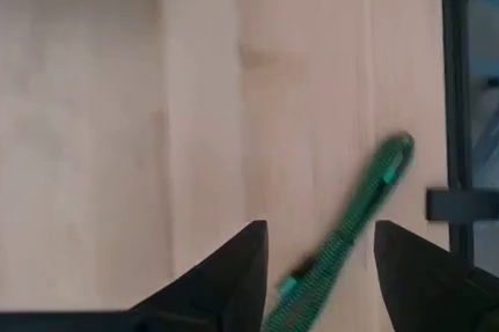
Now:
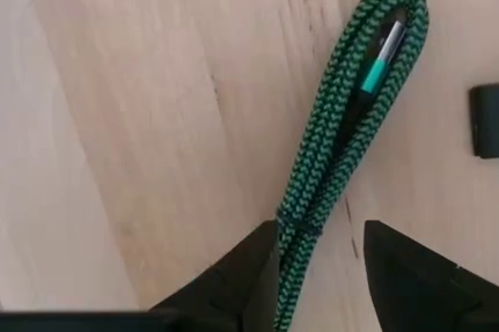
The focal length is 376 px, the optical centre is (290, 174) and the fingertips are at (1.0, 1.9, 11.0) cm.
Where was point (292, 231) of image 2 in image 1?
[343, 241]
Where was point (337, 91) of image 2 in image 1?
[374, 180]
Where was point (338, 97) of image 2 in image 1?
[374, 182]
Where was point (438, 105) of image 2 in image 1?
[412, 193]
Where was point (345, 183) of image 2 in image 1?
[368, 223]
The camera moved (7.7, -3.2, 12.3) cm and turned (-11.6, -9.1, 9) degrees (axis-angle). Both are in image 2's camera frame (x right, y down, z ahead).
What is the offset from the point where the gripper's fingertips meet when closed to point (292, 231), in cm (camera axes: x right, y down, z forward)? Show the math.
In image 1: (343, 241)
Lens distortion: small
With the camera's turn undone = (343, 241) rotated by (11.6, 9.1, -9) degrees = (409, 151)
Parallax in x = 409 - 292 = 117 px
Pixels from centre = 409 - 290 = 119 px
Depth = (focal length * move right - pixels from centre * move ahead) / parallax = (376 * 7.7 - 119 * 12.3) / 117 = (2895.2 - 1463.7) / 117 = 1431.5 / 117 = 12.2 cm
Right of the camera = (x - centre x) * depth / focal length = (292 - 290) * 12.2 / 376 = 0.1 cm
Down from the camera = (y - centre y) * depth / focal length = (231 - 174) * 12.2 / 376 = 1.8 cm
From the fingertips = (right, down, depth) - fingertips = (0.1, 1.8, 12.2) - (1.0, 1.9, 11.0) = (-0.9, -0.1, 1.2) cm
Would closing now pinch that exact spot? maybe
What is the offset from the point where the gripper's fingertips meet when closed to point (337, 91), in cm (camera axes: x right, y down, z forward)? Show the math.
In image 1: (374, 180)
Lens distortion: small
With the camera's turn undone = (374, 180) rotated by (11.6, 9.1, -9) degrees = (436, 82)
Parallax in x = 436 - 337 = 99 px
Pixels from centre = 436 - 290 = 146 px
Depth = (focal length * move right - pixels from centre * move ahead) / parallax = (376 * 7.7 - 146 * 12.3) / 99 = (2895.2 - 1795.8) / 99 = 1099.4 / 99 = 11.1 cm
Right of the camera = (x - centre x) * depth / focal length = (337 - 290) * 11.1 / 376 = 1.4 cm
Down from the camera = (y - centre y) * depth / focal length = (91 - 174) * 11.1 / 376 = -2.5 cm
From the fingertips = (right, down, depth) - fingertips = (1.4, -2.5, 11.1) - (1.0, 1.9, 11.0) = (0.4, -4.4, 0.1) cm
Would closing now pinch that exact spot? no
